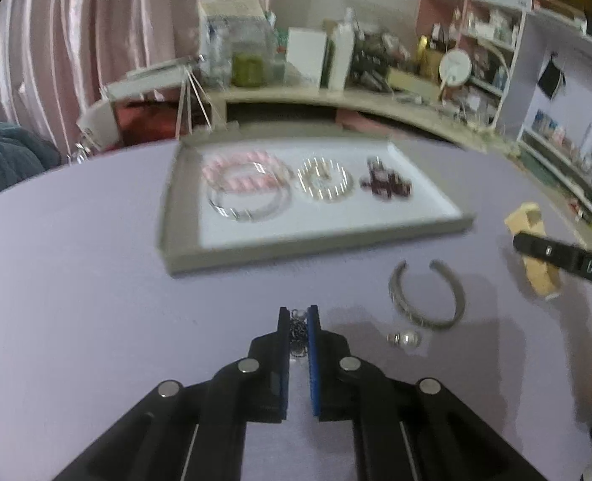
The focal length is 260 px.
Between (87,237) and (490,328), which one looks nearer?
(490,328)

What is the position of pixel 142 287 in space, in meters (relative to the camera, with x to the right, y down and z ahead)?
(-0.114, 0.034, 0.165)

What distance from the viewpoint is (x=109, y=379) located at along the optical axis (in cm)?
11.4

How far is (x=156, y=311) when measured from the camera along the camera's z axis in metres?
0.155

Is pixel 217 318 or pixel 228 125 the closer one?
pixel 217 318

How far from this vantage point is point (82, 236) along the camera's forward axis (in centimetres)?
19.4

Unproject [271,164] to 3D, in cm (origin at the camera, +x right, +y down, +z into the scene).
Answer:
(-2.8, -8.7, 28.5)

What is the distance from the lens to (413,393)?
0.193 feet

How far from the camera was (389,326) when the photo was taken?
163mm

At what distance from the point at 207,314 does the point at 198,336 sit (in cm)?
1.7

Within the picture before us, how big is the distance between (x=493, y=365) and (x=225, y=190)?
28.8cm

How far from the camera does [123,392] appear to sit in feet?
0.365

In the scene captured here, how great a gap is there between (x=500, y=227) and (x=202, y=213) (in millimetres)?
361

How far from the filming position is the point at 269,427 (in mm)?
113

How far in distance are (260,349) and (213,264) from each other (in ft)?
0.349

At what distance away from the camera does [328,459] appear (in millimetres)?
101

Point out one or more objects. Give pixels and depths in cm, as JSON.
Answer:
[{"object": "tray", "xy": [300, 246], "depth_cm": 18.7}]

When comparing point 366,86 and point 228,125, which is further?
point 366,86
